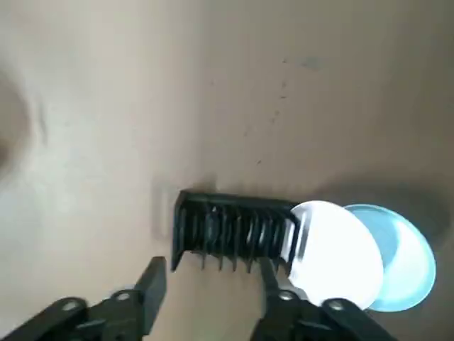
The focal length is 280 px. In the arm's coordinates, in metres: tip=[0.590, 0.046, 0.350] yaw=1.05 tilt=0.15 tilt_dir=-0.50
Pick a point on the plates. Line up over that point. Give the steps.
Plates: pixel (355, 256)
Spot straight below the gripper: (223, 151)
Offset right in the picture ≈ 0.215 m
Offset up in the picture ≈ -0.156 m
Picture right, in the arm's axes = (cos(yaw), sin(yaw)) = (cos(1.05), sin(1.05)) = (0.498, 0.867)
Picture up, in the arm's axes = (-sin(yaw), cos(yaw)) = (-0.867, 0.498)
Move = offset right × picture right + offset up × picture up = 0.215 × (0.498, 0.867) + (-0.156) × (-0.867, 0.498) = (0.242, 0.109) m
Goal = tip + move = (0.590, 0.046) + (0.242, 0.109) = (0.832, 0.155) m
Length of the move = √(0.242² + 0.109²) = 0.265 m
Lined up to begin with (within 0.02 m)? 0.265 ≥ 0.02, so no
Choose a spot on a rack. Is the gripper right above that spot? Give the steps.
Rack: pixel (231, 229)
Spot straight below the gripper: (223, 151)
Offset right in the picture ≈ 0.015 m
Offset up in the picture ≈ -0.130 m
Picture right, in the arm's axes = (cos(yaw), sin(yaw)) = (cos(1.05), sin(1.05)) = (0.498, 0.867)
Picture up, in the arm's axes = (-sin(yaw), cos(yaw)) = (-0.867, 0.498)
Move = offset right × picture right + offset up × picture up = 0.015 × (0.498, 0.867) + (-0.130) × (-0.867, 0.498) = (0.120, -0.052) m
Goal = tip + move = (0.590, 0.046) + (0.120, -0.052) = (0.710, -0.006) m
Length of the move = √(0.120² + (-0.052)²) = 0.131 m
Lined up (within 0.02 m)? 0.131 ≥ 0.02, so no
